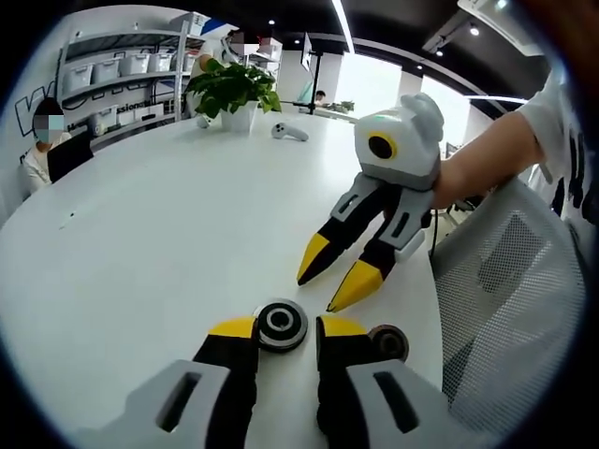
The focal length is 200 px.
Estimate the real-world distance between the spot at pixel [419, 126] and the spot at pixel [130, 252].
distance from the spot at pixel [419, 126] to the spot at pixel [130, 252] is roughly 318 millimetres
Estimate the real-world distance between the shared wheel at [282, 324] and the spot at pixel [153, 225].
distance from the shared wheel at [282, 324] to the spot at pixel [153, 225] is roughly 210 millimetres
Estimate the real-world distance between the spot at pixel [389, 156] and the spot at pixel [298, 317].
distance from the spot at pixel [389, 156] to the spot at pixel [298, 317] is roughly 147 millimetres
Estimate the real-world distance between the spot at pixel [306, 78] and the spot at pixel [437, 152].
distance from the spot at pixel [306, 78] to the spot at pixel [437, 152] is roughly 5271 millimetres
How far into the scene is the shared wheel at [282, 324], counting from the camera?
Looking through the camera, the shared wheel at [282, 324] is about 130 millimetres away.
